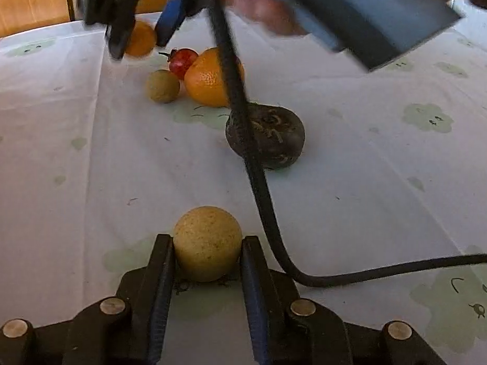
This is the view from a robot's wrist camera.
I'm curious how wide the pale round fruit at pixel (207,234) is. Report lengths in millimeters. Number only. 24
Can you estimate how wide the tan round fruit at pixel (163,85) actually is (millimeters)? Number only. 24
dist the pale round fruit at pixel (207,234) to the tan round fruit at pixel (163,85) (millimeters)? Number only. 131
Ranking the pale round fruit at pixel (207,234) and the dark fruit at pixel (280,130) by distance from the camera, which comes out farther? dark fruit
